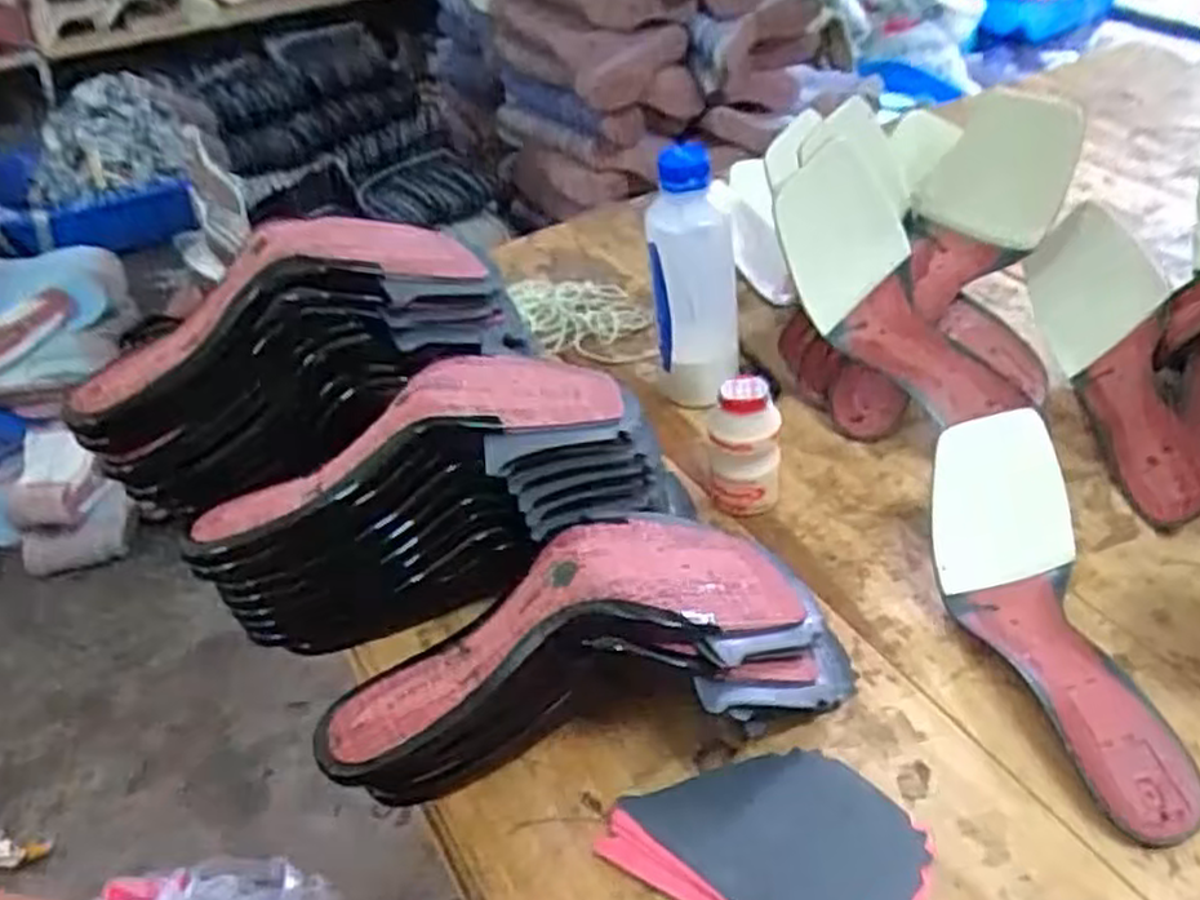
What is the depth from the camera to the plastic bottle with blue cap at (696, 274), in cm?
62.6
